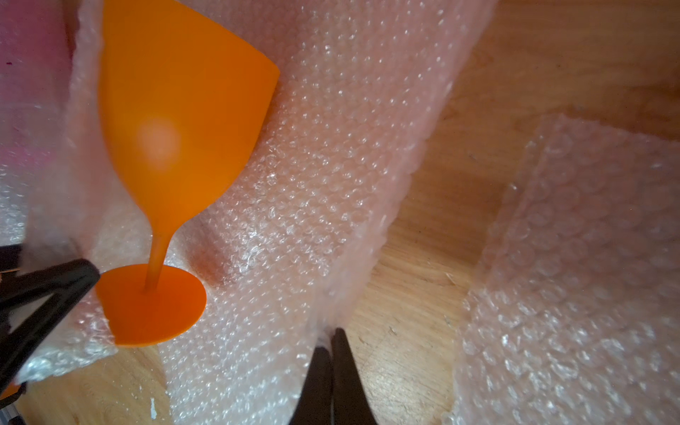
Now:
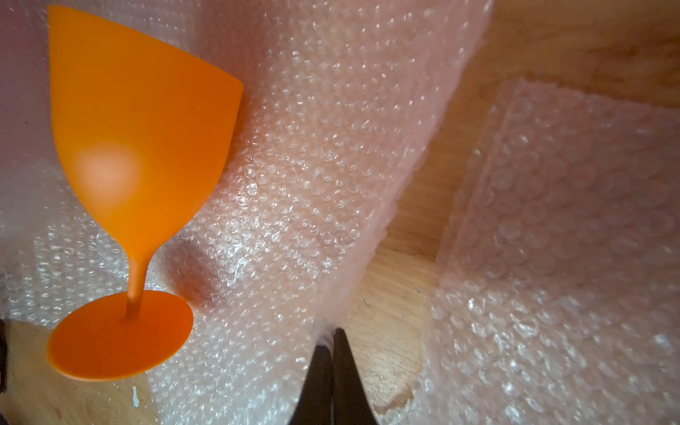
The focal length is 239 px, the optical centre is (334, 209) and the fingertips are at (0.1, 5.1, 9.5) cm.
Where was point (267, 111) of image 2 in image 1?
[294, 103]
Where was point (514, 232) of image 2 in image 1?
[552, 268]
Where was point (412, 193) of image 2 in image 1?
[442, 223]
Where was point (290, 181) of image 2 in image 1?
[309, 175]
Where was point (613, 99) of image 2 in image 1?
[660, 139]
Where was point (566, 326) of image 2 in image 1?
[609, 369]
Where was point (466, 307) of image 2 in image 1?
[500, 343]
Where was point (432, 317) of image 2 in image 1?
[464, 352]
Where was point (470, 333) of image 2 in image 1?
[503, 370]
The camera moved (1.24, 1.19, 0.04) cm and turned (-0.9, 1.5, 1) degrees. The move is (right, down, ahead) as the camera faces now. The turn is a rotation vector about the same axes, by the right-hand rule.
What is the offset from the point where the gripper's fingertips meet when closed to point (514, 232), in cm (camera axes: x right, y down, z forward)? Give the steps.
In image 1: (552, 268)
Lens distortion: small
With the camera's turn undone = (552, 268) rotated by (0.9, -1.5, -1) degrees = (541, 259)
Disparity in x = 541 - 514 = 27 px
Pixels from centre = 541 - 334 = 207 px
Depth = (focal length * move right - pixels from centre * move ahead) / disparity = (239 * 1.24 - 207 * 0.04) / 27 = (296.36 - 8.28) / 27 = 288.08 / 27 = 10.7 cm
Right of the camera = (x - centre x) * depth / focal length = (514 - 334) * 10.7 / 239 = 8.1 cm
Down from the camera = (y - centre y) * depth / focal length = (232 - 209) * 10.7 / 239 = 1.0 cm
From the fingertips = (right, down, depth) - fingertips = (8.1, 1.0, 10.7) - (0.1, 5.1, 9.5) = (8.0, -4.1, 1.2) cm
Between the fingers? no
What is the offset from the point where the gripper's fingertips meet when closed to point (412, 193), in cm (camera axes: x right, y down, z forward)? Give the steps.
In image 1: (442, 223)
Lens distortion: small
With the camera's turn undone = (442, 223) rotated by (0.9, -1.5, -1) degrees = (435, 217)
Disparity in y = 217 - 193 = 24 px
Pixels from centre = 217 - 209 = 8 px
Depth = (focal length * move down - pixels from centre * move ahead) / disparity = (239 * 1.19 - 8 * 0.04) / 24 = (284.41 - 0.32) / 24 = 284.09 / 24 = 11.8 cm
Right of the camera = (x - centre x) * depth / focal length = (412 - 334) * 11.8 / 239 = 3.9 cm
Down from the camera = (y - centre y) * depth / focal length = (193 - 209) * 11.8 / 239 = -0.8 cm
From the fingertips = (right, down, depth) - fingertips = (3.9, -0.8, 11.8) - (0.1, 5.1, 9.5) = (3.8, -5.9, 2.3) cm
Between the fingers? no
